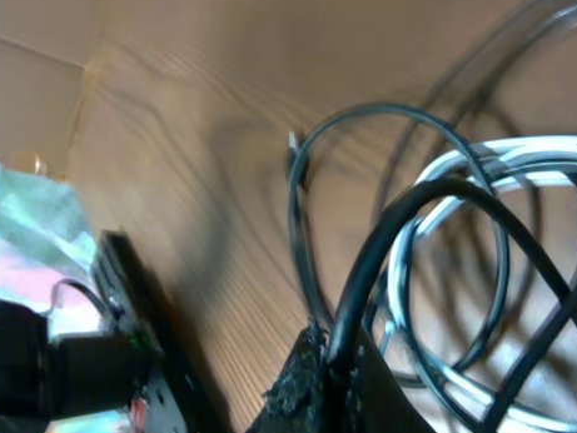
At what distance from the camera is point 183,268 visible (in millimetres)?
377

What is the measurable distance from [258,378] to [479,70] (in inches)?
8.87

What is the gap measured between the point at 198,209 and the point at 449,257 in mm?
246

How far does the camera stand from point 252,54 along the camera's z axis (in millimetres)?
338

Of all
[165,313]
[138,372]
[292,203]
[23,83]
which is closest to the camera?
[292,203]

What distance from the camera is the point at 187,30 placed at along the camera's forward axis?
453 millimetres

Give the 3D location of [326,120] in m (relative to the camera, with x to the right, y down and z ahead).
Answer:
(0.024, -0.061, 0.257)

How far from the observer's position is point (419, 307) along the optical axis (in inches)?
7.39

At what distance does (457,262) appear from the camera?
0.176 m

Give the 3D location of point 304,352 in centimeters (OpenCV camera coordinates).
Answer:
(0.3, 2.7, 8.0)

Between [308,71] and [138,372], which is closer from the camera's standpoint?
[308,71]

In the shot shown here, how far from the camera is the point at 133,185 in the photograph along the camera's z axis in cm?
50.5

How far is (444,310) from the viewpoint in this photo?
0.178 meters

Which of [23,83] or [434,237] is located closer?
[434,237]

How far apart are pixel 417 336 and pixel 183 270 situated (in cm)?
24.5

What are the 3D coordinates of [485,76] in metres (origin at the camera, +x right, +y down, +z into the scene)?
(0.090, -0.064, 0.178)

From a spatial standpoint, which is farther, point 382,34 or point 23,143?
point 23,143

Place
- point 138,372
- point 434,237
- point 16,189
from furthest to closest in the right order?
point 16,189 → point 138,372 → point 434,237

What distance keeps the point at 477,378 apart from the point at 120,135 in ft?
1.780

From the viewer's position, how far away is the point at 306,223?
258 millimetres

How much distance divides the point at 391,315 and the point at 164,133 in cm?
35.1

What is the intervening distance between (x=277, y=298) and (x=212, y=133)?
176 millimetres

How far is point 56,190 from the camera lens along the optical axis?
2.671 feet
